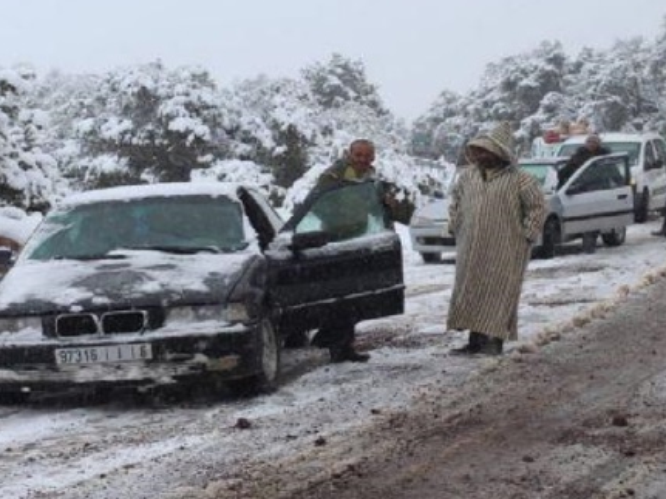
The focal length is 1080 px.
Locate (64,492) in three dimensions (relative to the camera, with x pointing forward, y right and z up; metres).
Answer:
(4.68, -1.17, -1.06)

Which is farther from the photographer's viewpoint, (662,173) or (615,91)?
(615,91)

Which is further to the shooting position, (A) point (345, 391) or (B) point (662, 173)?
(B) point (662, 173)

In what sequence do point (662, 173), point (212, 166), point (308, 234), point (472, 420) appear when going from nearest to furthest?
point (472, 420)
point (308, 234)
point (662, 173)
point (212, 166)

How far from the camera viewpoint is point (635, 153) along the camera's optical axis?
2028 cm

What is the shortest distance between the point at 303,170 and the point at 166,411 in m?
22.5

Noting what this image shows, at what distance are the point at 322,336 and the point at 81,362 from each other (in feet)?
7.71

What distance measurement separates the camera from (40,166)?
556 inches

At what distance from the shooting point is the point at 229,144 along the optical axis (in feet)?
89.9

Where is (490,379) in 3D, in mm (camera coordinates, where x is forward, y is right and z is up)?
(6956, 1019, -839)

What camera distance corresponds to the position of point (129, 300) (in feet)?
20.7

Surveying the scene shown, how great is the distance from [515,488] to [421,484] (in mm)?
402

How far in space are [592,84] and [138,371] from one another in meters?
64.4

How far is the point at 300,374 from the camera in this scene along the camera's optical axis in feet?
24.7

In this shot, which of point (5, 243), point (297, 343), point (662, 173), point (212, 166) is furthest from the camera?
point (212, 166)

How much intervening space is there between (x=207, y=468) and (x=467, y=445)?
1268mm

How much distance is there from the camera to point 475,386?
6.72 m

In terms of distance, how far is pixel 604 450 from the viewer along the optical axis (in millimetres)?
5070

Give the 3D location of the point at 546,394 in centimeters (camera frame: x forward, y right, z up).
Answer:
(641, 127, -86)

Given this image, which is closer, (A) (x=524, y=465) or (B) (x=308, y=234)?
(A) (x=524, y=465)

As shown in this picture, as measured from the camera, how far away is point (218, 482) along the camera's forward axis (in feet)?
15.4

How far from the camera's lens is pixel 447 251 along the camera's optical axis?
1552cm

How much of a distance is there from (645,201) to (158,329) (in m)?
15.5
